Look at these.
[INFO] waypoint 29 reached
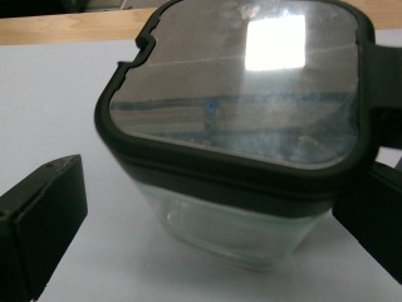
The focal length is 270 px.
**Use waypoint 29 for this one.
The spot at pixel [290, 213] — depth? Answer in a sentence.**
The photo places the spot at pixel [290, 213] at a depth of 7.5 cm.

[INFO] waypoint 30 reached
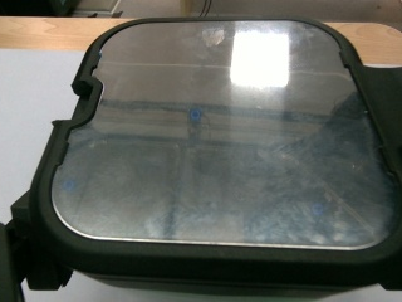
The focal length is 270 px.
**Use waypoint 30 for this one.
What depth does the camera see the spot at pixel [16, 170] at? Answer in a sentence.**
From where the picture was taken, the spot at pixel [16, 170] is about 15.7 cm away.

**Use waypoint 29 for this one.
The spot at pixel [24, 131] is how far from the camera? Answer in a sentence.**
Along the camera's viewing axis, the spot at pixel [24, 131] is 19.5 cm out.

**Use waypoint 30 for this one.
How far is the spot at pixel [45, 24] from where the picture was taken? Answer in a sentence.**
The estimated depth of the spot at pixel [45, 24] from the camera is 28.5 cm.

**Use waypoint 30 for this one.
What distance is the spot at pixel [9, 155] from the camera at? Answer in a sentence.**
The distance between the lens and the spot at pixel [9, 155] is 16.3 cm.

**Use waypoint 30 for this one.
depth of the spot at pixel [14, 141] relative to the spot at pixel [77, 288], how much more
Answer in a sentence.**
Compared with the spot at pixel [77, 288], the spot at pixel [14, 141] is farther from the lens by 4.8 cm.

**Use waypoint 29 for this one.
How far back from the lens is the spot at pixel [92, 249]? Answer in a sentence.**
Along the camera's viewing axis, the spot at pixel [92, 249] is 14.4 cm out.

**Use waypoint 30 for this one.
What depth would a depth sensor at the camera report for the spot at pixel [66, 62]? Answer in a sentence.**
In camera coordinates, the spot at pixel [66, 62] has a depth of 21.5 cm.

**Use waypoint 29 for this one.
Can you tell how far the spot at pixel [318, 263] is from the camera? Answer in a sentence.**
The spot at pixel [318, 263] has a depth from the camera of 13.2 cm.

